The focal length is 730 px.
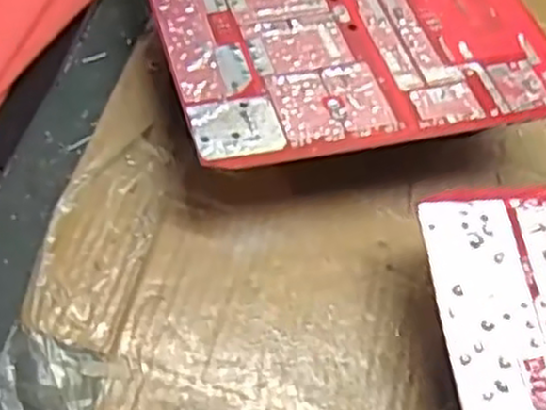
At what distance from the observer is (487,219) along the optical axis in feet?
1.187

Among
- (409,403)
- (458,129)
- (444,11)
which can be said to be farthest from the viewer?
(444,11)

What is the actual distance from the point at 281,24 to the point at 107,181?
0.413ft

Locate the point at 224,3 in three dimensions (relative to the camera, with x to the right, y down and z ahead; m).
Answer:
(-0.028, -0.110, 0.414)

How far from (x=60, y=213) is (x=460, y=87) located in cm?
21.2

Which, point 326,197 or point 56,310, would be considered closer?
point 56,310

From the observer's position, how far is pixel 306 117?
1.233ft

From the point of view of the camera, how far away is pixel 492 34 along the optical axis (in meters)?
0.426

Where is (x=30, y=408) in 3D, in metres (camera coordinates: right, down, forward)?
(-0.107, 0.091, 0.309)

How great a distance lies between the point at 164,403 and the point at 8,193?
0.140 meters

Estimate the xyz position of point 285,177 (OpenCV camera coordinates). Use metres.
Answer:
(0.005, -0.014, 0.407)

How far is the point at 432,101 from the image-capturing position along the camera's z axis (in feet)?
1.289

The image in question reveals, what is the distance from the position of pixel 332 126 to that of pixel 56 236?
0.146 metres

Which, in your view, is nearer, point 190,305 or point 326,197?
point 190,305

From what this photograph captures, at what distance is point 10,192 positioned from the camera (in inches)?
14.62

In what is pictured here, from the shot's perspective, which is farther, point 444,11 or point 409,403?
point 444,11

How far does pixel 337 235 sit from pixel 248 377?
0.306 ft

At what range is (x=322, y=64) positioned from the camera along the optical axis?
39.8 cm

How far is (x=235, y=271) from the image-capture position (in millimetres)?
370

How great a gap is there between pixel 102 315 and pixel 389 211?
16.2 cm

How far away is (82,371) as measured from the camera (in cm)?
32.4

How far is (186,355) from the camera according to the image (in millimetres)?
341

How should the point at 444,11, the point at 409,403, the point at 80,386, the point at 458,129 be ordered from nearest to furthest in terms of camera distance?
the point at 80,386
the point at 409,403
the point at 458,129
the point at 444,11
